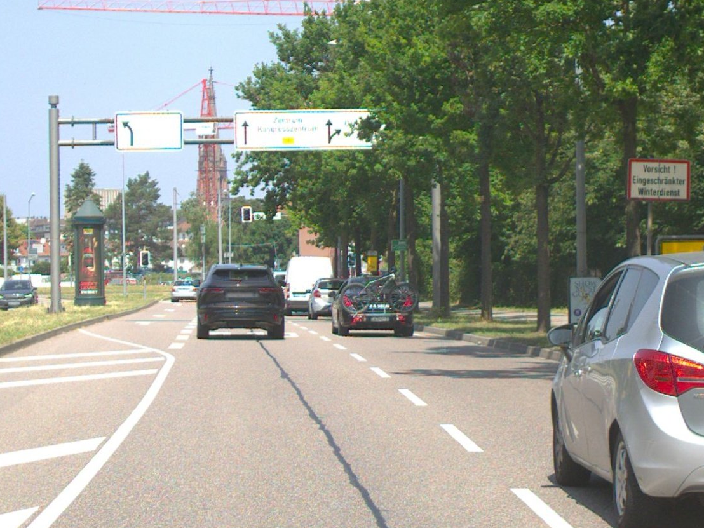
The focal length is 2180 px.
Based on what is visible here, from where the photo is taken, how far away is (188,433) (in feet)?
62.4

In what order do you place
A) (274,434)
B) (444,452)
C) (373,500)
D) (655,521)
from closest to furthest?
(655,521) < (373,500) < (444,452) < (274,434)

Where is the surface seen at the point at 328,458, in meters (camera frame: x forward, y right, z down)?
(16.55, -0.18, 1.47)

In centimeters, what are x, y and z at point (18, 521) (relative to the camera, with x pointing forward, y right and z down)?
(1243, -191, 147)

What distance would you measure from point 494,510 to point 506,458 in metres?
3.36

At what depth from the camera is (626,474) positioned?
1275 cm

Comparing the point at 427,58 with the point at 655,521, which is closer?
the point at 655,521

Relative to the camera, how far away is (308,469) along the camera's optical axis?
1563cm

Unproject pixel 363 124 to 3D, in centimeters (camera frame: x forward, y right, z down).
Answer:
(7049, 37, -450)

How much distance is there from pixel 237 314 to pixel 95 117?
25121 mm

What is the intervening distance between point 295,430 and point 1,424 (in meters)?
2.73

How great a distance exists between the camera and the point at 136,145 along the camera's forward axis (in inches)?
2749

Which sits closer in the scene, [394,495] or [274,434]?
[394,495]

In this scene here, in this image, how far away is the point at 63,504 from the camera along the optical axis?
13.3 m

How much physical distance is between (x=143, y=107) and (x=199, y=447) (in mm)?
53341

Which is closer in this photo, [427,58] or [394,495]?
[394,495]

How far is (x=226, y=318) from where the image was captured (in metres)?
46.6

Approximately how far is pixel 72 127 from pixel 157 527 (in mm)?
58792

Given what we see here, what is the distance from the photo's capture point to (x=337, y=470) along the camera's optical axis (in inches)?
613

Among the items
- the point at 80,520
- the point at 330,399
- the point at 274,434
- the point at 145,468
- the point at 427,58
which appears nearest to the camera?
the point at 80,520

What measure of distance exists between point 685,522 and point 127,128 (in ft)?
196

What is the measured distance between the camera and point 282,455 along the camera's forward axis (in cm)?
1689

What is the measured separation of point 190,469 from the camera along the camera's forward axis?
15.6 metres
